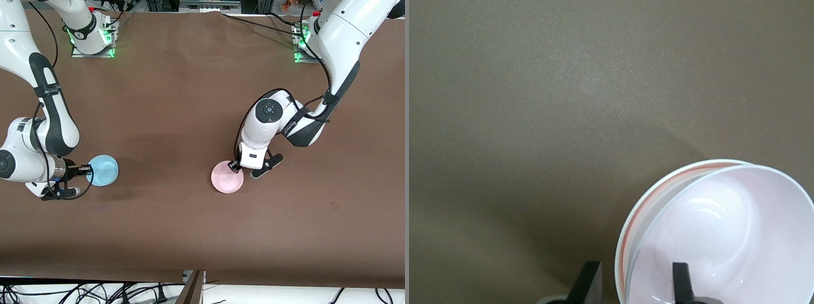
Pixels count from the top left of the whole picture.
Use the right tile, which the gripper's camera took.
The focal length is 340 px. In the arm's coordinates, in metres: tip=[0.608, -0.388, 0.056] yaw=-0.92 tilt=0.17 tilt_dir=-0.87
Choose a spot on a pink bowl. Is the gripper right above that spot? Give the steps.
Pink bowl: pixel (725, 246)
Spot straight below the gripper: (632, 266)
Gap right in the picture ≈ 0.065 m
Gap up in the picture ≈ -0.005 m (measured parallel to the ground, though from here the point appears above the landing spot)
Picture right, in the arm's axes = (cos(yaw), sin(yaw)) = (cos(-0.92), sin(-0.92)) = (0.606, -0.796)
Picture up, in the arm's axes = (-sin(yaw), cos(yaw)) = (0.796, 0.606)
Move = gap right * picture right + gap up * picture up = 0.065 * (0.606, -0.796) + (-0.005) * (0.796, 0.606) = (0.035, -0.055) m
Target = tip + move = (0.608, -0.388) + (0.035, -0.055) = (0.643, -0.443) m
Distance to move = sqrt(0.035^2 + (-0.055)^2) = 0.065 m
Lined up (within 0.02 m)? 0.065 >= 0.02, so no
